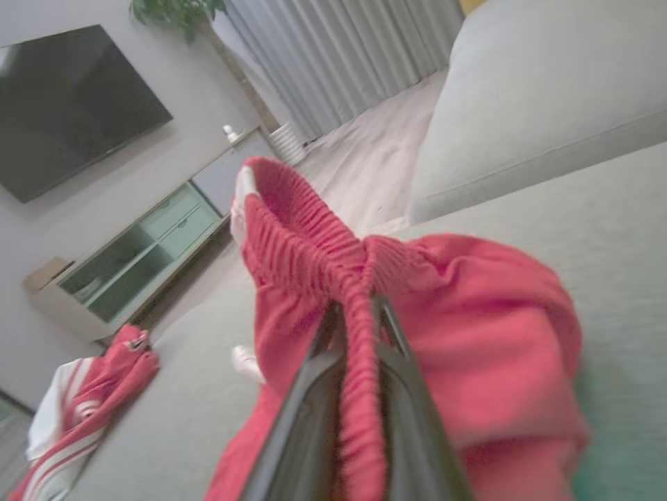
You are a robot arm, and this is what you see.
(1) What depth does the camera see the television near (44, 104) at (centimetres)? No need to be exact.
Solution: 205 centimetres.
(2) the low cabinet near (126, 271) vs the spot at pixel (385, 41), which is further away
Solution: The spot at pixel (385, 41).
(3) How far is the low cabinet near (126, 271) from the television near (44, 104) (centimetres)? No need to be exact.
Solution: 106 centimetres.
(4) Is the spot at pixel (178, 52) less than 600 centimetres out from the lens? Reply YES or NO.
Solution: YES.
